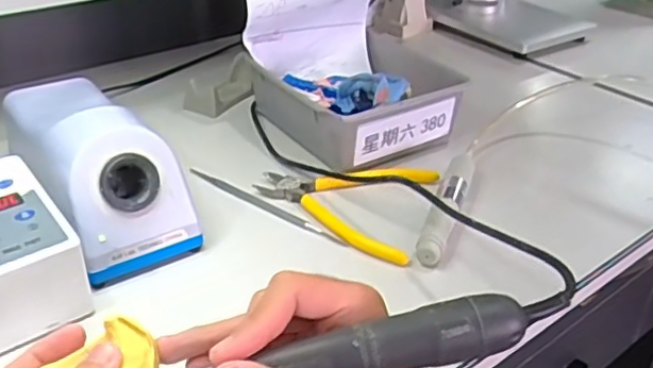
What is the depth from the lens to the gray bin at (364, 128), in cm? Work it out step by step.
Edge pixels: (273, 123), (464, 75)
True size across the view ≈ 19.2 cm
Size in the image = √((464 − 273)² + (123 − 75)²) = 197 px
Focal length ≈ 660 px
Distance = focal length × true size / size in the image = 660 × 19.2 / 197 = 64.3 cm
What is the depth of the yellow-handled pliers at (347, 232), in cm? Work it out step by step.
Edge pixels: (253, 185), (438, 174)
True size across the view ≈ 15.2 cm
Size in the image = √((438 − 253)² + (185 − 174)²) = 185 px
Distance = focal length × true size / size in the image = 660 × 15.2 / 185 = 54.2 cm
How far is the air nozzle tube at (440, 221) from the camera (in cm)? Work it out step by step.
Edge pixels: (467, 152), (423, 266)
True size across the view ≈ 9.8 cm
Size in the image = √((467 − 423)² + (266 − 152)²) = 122 px
Distance = focal length × true size / size in the image = 660 × 9.8 / 122 = 53.0 cm
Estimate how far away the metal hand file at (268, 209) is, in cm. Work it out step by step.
Edge pixels: (189, 169), (346, 244)
True size across the view ≈ 14.1 cm
Size in the image = √((346 − 189)² + (244 − 169)²) = 174 px
Distance = focal length × true size / size in the image = 660 × 14.1 / 174 = 53.5 cm
